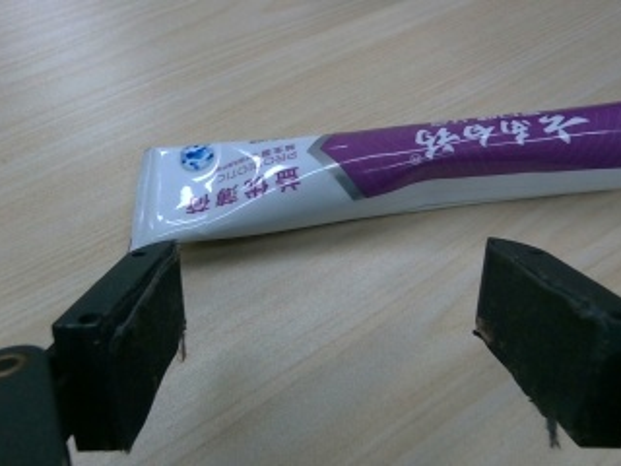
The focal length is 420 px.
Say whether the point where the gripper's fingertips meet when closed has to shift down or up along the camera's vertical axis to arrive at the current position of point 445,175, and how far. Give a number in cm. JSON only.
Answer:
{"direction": "up", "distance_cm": 2.6}

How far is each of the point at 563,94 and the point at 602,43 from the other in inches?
1.87

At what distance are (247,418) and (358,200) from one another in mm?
74

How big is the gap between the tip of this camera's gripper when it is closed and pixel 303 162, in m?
0.04

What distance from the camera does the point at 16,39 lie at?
0.667 feet

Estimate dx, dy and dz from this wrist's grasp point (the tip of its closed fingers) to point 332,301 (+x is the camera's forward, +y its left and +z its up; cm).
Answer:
(2.3, -0.1, -1.5)

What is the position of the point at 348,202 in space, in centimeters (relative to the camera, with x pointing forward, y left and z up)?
(13.7, -1.2, 1.0)

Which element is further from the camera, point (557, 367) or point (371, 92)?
point (371, 92)

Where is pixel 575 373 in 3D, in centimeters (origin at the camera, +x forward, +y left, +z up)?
(6.9, -4.3, -2.3)

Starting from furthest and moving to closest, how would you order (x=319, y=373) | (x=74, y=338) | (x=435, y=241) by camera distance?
1. (x=435, y=241)
2. (x=319, y=373)
3. (x=74, y=338)

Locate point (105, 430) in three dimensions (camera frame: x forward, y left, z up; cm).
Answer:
(6.5, 3.3, -3.1)

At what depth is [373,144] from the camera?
0.449 ft

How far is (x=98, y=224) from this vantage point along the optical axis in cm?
14.9

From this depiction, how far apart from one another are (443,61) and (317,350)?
151mm

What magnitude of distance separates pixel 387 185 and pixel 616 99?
13.1 centimetres

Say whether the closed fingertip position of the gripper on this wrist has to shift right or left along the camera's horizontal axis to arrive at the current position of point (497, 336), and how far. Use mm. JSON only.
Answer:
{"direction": "right", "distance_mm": 34}

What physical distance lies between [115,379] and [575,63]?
0.23 m

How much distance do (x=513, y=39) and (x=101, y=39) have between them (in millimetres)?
204

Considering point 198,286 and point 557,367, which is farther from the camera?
point 198,286

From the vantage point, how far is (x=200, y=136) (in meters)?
0.17

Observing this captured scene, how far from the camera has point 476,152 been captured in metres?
0.13

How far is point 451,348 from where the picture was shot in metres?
0.13

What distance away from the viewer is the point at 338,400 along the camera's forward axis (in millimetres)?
121

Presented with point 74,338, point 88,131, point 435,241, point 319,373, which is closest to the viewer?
point 74,338

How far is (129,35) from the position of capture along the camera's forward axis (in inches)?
8.12

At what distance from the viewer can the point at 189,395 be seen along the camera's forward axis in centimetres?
12.1

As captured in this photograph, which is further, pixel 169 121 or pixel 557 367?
pixel 169 121
